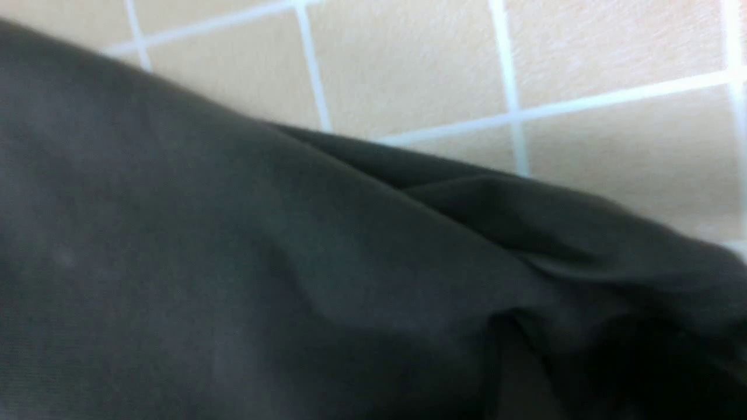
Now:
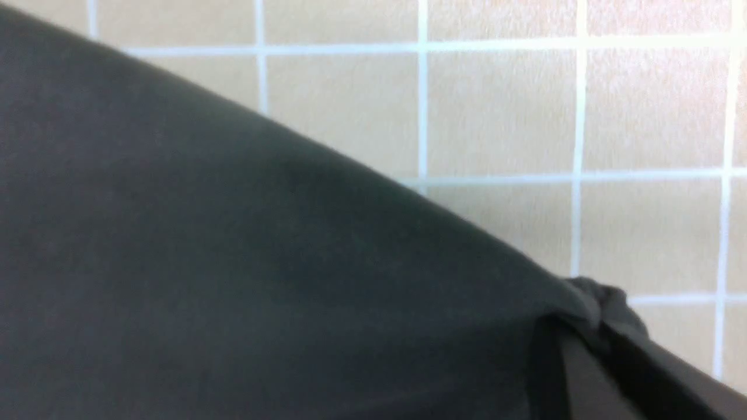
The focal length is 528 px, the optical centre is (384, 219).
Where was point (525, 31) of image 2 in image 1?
out of view
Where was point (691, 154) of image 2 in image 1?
out of view
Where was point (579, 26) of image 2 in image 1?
out of view
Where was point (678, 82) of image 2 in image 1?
out of view
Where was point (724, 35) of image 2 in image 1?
out of view
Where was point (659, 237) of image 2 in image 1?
out of view
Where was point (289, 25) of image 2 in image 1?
out of view
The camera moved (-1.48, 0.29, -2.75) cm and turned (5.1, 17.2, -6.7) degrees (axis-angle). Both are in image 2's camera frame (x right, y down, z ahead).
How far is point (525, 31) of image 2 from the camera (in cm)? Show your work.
In image 1: out of view, so can't triangulate
Depth by eye ~ 15.4 cm
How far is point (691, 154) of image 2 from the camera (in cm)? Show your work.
In image 1: out of view, so can't triangulate
Depth by eye ~ 16.3 cm
